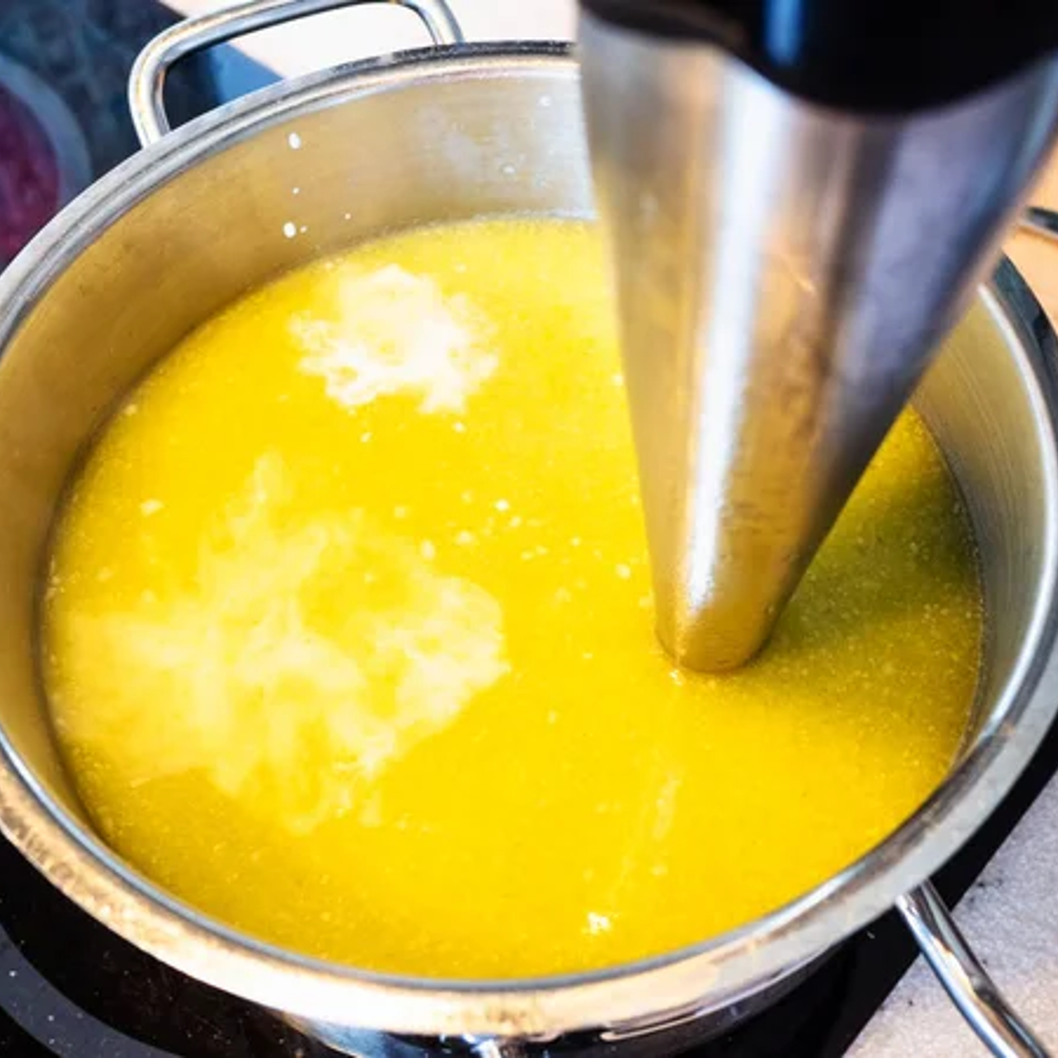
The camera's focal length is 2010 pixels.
Let me know the depth of the pot handle at pixel x=967, y=976. Measure in metres. A rough figure will do. Number only. 0.44
Can the hand, opened 0.11 m, get around the blender's metal shaft? Answer yes or no. Yes
Tell me the distance between the blender's metal shaft at pixel x=784, y=297 and the pot handle at pixel x=967, y=976. Measure in metres. A rough figure will do. Number only. 0.19
Given the pot rim and the blender's metal shaft, return the one farther from the camera. pot rim
